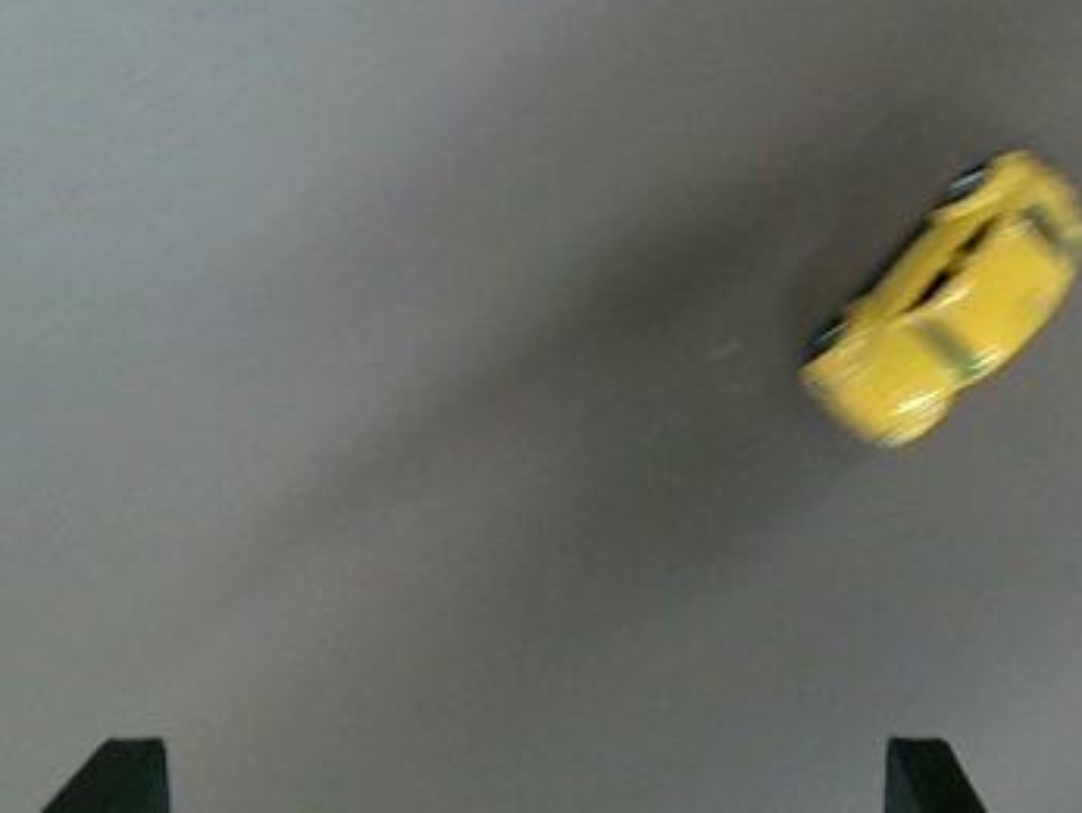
I need the length of the yellow beetle car located at 949,298.
about 113 mm
I'm curious how wide the yellow beetle car located at 949,298 is.
about 50 mm
Give the depth of the yellow beetle car located at 949,298 relative to the camera.
about 389 mm
